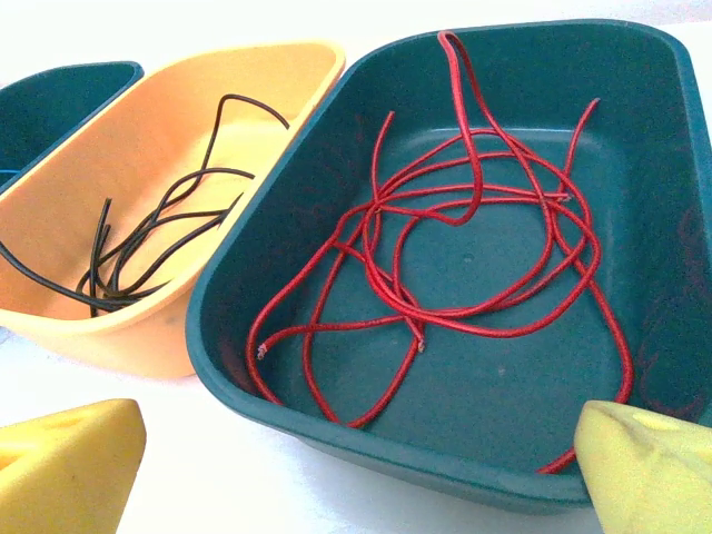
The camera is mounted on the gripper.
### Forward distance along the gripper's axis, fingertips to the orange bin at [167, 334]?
2.9 in

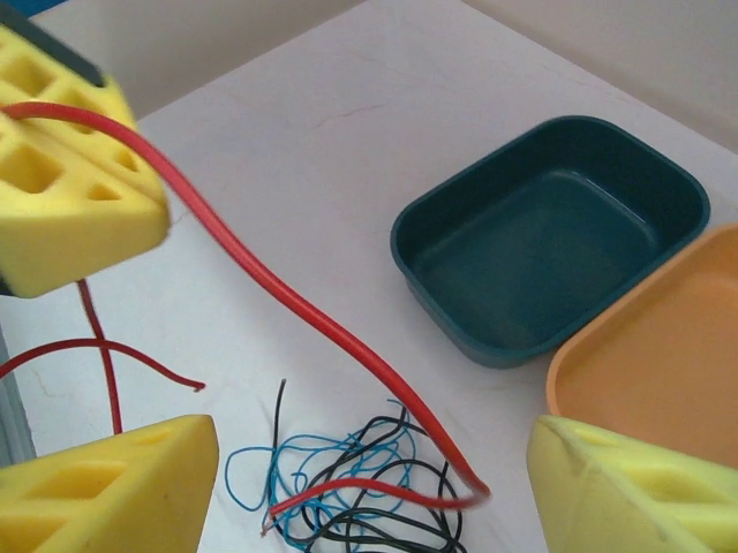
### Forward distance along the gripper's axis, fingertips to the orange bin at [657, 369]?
8.5 in

